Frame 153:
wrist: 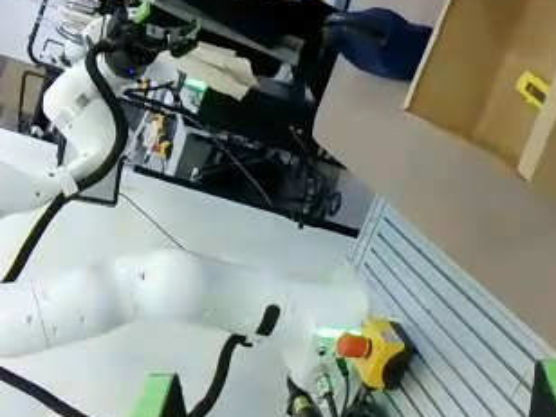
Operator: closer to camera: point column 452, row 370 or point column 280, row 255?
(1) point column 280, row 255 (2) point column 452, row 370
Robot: (2) point column 452, row 370
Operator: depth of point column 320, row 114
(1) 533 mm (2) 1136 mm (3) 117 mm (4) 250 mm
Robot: (2) 1136 mm
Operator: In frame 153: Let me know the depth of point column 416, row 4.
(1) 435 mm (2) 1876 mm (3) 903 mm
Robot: (3) 903 mm
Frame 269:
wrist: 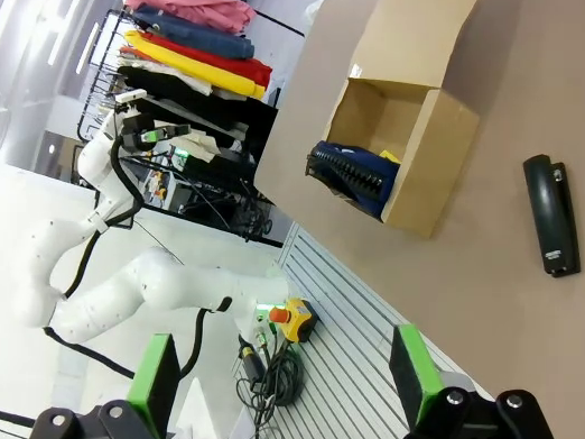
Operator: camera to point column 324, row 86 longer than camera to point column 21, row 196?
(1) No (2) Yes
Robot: (1) No
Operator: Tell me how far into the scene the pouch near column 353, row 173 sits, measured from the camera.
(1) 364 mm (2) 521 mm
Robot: (2) 521 mm
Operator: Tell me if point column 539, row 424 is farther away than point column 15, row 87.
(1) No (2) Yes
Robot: (1) No
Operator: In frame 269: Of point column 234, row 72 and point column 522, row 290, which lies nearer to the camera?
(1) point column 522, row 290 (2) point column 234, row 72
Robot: (1) point column 522, row 290
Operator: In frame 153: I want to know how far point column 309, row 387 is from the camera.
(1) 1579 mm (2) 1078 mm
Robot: (2) 1078 mm
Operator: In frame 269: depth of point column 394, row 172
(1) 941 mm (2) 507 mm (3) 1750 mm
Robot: (2) 507 mm
